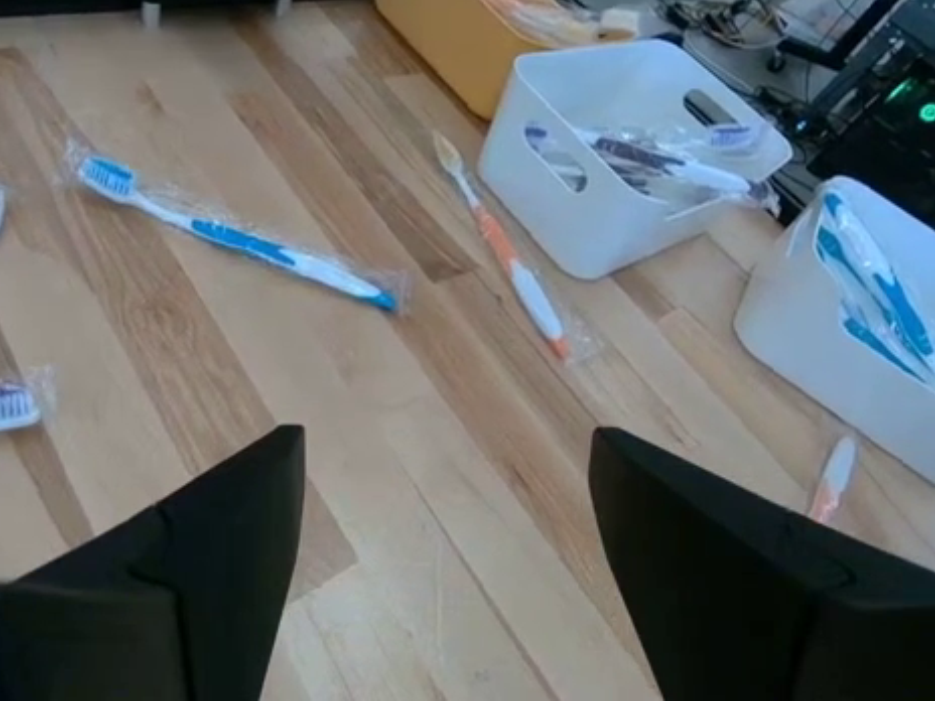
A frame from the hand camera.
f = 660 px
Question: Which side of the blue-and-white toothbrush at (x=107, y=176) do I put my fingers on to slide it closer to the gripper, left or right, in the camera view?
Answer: Left.

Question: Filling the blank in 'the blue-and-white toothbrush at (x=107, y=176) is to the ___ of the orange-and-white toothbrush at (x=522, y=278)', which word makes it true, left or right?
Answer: Left.

